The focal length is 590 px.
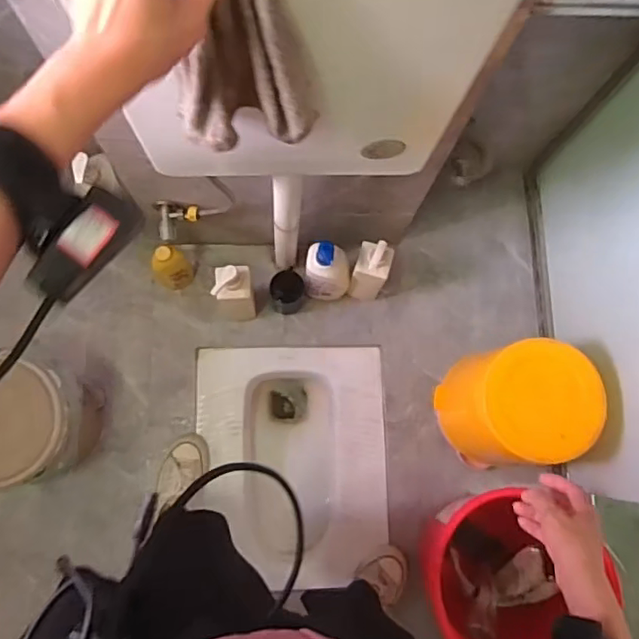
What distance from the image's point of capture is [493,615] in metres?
1.157

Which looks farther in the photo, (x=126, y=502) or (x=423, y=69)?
(x=126, y=502)

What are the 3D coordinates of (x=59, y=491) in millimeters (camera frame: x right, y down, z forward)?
(-572, 378, 1288)

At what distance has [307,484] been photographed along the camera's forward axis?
1361mm

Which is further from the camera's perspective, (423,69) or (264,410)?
(264,410)

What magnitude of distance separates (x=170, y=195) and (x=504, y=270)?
821 mm

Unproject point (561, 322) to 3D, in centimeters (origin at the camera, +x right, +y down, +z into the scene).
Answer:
(54.5, 0.6, 132.0)

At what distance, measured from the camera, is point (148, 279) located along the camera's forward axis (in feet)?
4.449

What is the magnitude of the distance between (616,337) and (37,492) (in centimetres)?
123.2

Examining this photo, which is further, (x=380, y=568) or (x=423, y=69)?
(x=380, y=568)

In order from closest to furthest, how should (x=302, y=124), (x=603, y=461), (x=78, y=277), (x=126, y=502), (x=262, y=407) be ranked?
(x=78, y=277), (x=302, y=124), (x=603, y=461), (x=126, y=502), (x=262, y=407)

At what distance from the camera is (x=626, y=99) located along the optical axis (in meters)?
1.030

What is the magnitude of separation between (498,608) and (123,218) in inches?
44.96

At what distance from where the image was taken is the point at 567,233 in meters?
1.225

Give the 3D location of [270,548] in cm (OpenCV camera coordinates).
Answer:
(-11.4, 52.9, 135.5)

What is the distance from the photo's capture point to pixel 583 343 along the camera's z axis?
4.049 feet

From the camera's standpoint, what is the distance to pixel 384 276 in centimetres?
118.6

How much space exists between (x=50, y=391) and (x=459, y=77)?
86.3 cm

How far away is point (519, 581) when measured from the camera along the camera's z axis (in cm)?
116.4

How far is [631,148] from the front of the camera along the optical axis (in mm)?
1011

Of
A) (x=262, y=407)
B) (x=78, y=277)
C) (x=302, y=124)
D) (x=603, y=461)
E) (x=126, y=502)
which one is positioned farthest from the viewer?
(x=262, y=407)

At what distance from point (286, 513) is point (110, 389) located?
49.7 cm

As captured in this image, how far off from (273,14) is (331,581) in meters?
1.164
